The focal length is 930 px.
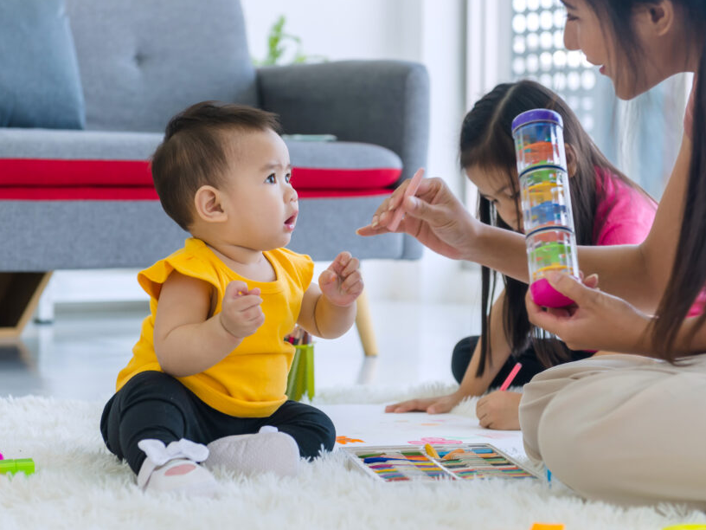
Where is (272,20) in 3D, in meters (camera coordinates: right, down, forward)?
(-0.32, -0.98, 3.73)

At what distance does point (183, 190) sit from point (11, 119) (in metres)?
1.32

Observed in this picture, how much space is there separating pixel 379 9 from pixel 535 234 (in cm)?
320

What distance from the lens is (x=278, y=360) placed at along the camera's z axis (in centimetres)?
109

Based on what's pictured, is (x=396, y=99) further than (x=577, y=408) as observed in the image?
Yes

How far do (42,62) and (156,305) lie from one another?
1384 mm

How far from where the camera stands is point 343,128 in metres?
2.33

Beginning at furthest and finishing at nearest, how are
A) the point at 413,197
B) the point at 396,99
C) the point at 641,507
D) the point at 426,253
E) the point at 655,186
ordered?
the point at 426,253
the point at 655,186
the point at 396,99
the point at 413,197
the point at 641,507

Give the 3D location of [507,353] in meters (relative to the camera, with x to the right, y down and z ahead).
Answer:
(0.25, 0.14, 1.51)

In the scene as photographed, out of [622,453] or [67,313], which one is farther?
[67,313]

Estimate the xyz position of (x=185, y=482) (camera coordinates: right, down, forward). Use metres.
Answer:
(-0.15, 0.20, 0.85)

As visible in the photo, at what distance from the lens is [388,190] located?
215 cm

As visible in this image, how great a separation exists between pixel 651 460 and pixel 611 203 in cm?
62

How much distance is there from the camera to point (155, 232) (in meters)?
1.92

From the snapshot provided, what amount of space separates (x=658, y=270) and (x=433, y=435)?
37 cm

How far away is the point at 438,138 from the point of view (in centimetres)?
377

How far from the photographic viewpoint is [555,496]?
2.82 feet

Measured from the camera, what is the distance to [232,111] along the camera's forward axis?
1.08 meters

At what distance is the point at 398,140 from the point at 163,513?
1.51 m

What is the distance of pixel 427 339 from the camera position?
2.50m

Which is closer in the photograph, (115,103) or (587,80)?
(115,103)

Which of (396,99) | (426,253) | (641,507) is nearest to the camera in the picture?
(641,507)

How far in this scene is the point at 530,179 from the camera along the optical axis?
85cm
